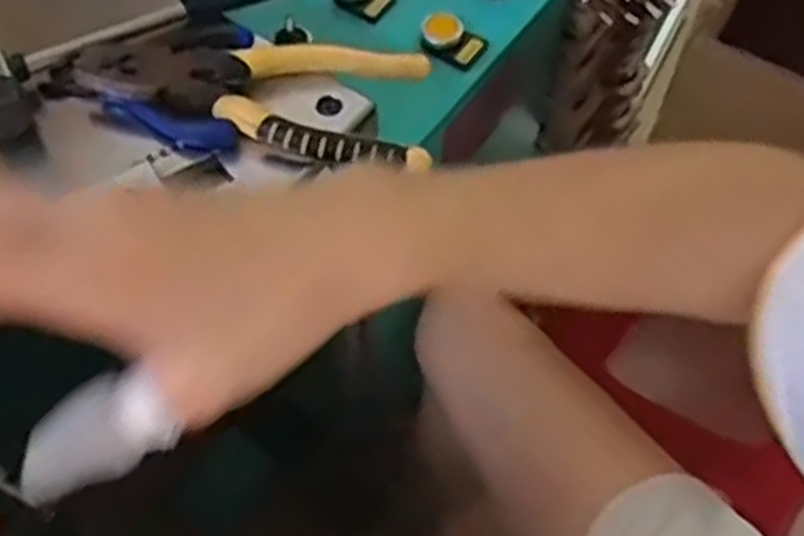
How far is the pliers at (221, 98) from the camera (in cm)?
52.3
